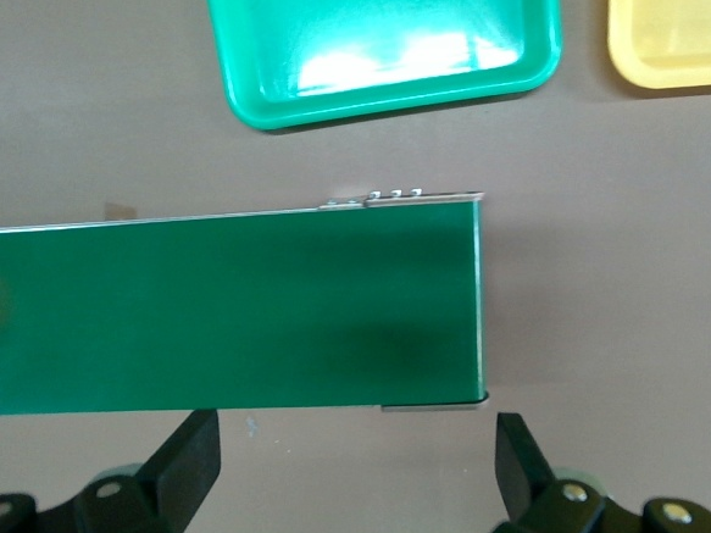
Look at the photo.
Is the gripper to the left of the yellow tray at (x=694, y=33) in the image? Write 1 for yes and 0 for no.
1
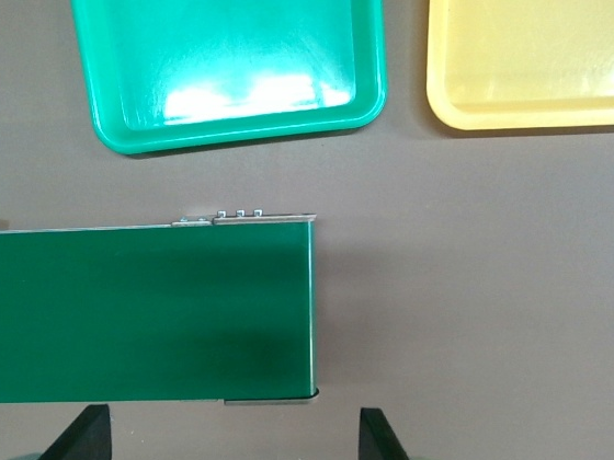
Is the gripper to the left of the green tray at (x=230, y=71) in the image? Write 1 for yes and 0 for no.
0
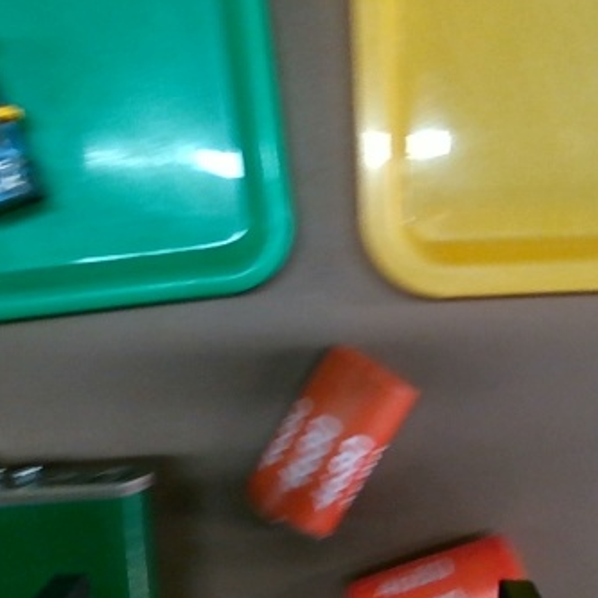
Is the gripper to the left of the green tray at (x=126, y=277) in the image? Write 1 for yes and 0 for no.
0
